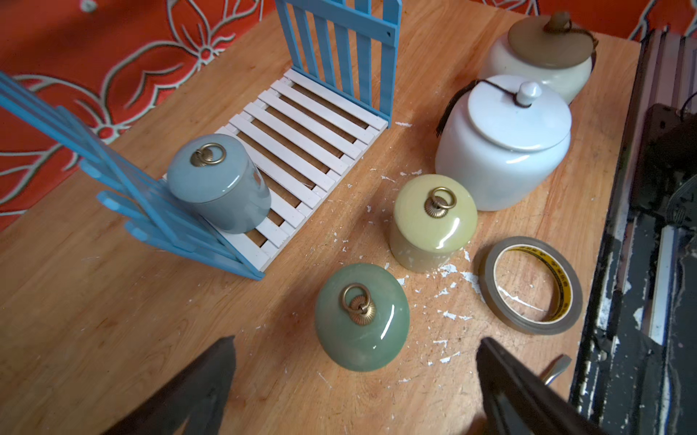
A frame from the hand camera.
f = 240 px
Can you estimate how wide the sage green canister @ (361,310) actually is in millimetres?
About 77 millimeters.
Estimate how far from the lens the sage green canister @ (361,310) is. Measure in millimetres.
About 191 millimeters.
